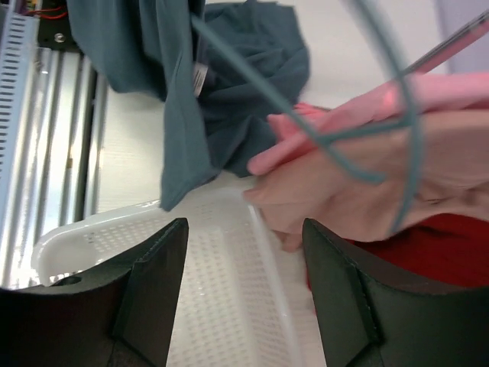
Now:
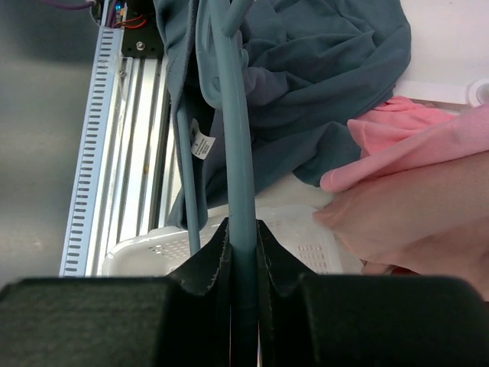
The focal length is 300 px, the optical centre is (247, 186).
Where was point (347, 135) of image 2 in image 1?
[266, 129]
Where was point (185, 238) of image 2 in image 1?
[121, 224]
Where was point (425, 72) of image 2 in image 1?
[321, 85]
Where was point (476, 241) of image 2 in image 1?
[363, 201]
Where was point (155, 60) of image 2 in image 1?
[76, 55]
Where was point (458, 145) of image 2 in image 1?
[349, 121]
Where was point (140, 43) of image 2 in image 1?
[60, 35]
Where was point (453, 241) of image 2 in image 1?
[348, 203]
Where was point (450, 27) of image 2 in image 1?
[336, 53]
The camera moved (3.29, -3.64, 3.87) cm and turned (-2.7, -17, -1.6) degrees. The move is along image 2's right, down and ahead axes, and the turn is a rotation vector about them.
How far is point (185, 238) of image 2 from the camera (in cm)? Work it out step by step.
Match in image 1: (121, 224)
Lens distortion: small
Without the rotation = (121, 224) rotated by (2.7, 17, 1.6) degrees = (216, 205)
Parallax in y = 205 - 238 = -33 px
Pixels from centre = 205 - 186 = 19 px
Depth = (focal length · move down - pixels from centre · move ahead) / parallax = (300 · (-3.64) - 19 · 3.87) / (-33) = (-1092 - 73.53) / (-33) = -1165.53 / (-33) = 35.3 cm
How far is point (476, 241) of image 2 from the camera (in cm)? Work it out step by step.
Match in image 1: (363, 201)
Lens distortion: small
Without the rotation = (363, 201) rotated by (2.7, 17, 1.6) degrees = (482, 193)
Parallax in y = 193 - 241 = -48 px
Pixels from centre = 193 - 186 = 7 px
Depth = (focal length · move down - pixels from centre · move ahead) / parallax = (300 · (-3.64) - 7 · 3.87) / (-48) = (-1092 - 27.09) / (-48) = -1119.09 / (-48) = 23.3 cm
